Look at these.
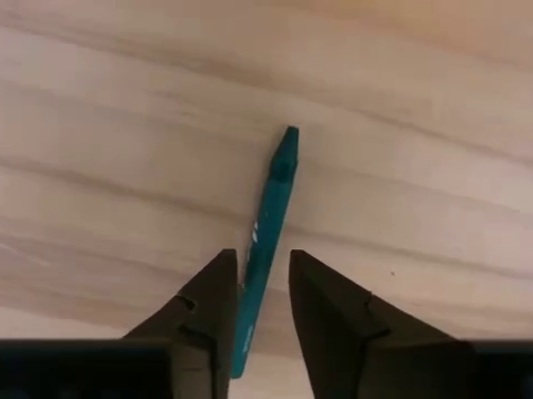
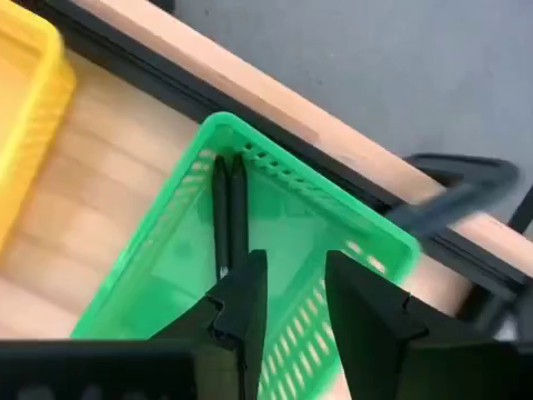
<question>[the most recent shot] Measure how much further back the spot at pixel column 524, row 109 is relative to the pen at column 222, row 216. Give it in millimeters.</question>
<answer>926 mm.</answer>
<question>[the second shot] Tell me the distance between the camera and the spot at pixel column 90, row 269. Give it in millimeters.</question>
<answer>209 mm.</answer>
